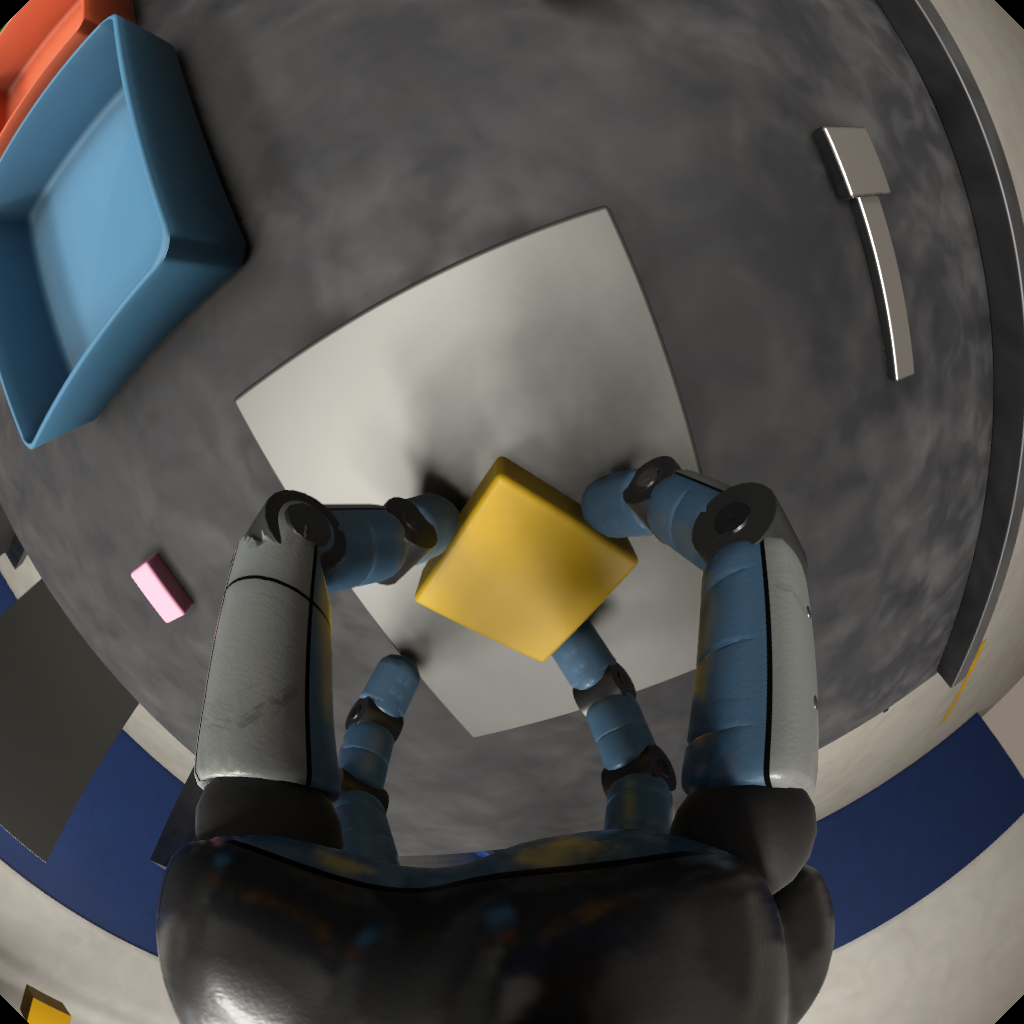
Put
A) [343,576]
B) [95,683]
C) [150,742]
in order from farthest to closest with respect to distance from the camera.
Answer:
[150,742] > [95,683] > [343,576]

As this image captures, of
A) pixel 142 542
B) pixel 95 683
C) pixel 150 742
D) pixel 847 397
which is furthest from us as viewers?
pixel 150 742

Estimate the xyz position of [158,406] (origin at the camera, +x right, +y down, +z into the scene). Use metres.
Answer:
(-0.167, -0.050, 0.147)

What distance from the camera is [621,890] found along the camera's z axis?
0.065ft

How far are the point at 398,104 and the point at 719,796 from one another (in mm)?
203

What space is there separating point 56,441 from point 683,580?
1.151 feet

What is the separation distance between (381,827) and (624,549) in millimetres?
106

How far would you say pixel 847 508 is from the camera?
6.81 inches

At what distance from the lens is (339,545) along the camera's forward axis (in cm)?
7.4

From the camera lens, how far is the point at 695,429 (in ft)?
0.515

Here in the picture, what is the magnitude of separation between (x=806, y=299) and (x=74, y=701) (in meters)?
1.956

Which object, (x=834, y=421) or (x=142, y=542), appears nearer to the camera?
(x=834, y=421)

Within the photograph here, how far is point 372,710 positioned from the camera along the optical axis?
13.3cm

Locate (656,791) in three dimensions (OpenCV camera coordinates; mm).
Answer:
(40, 78, 95)

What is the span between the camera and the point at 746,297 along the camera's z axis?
0.133 m

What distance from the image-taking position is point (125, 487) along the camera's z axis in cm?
16.5

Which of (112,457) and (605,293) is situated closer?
(605,293)

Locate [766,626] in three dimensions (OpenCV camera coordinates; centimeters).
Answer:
(3.4, 1.5, 4.9)

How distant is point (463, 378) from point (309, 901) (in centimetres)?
11.6

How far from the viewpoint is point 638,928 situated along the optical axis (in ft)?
0.056

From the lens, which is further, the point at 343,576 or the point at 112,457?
the point at 112,457

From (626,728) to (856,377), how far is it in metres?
0.181

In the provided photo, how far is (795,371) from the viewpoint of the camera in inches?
5.70
